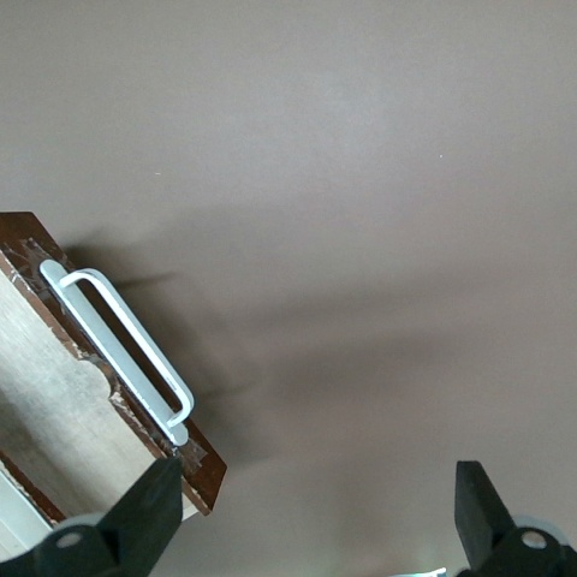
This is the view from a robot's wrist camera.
Is the long white bar handle's pixel x-coordinate greater than half the image width? -> no
In photo terms, if a rope tied to the long white bar handle is pulled leftwards, does the long white bar handle move away from the centre or toward the centre? -> away from the centre
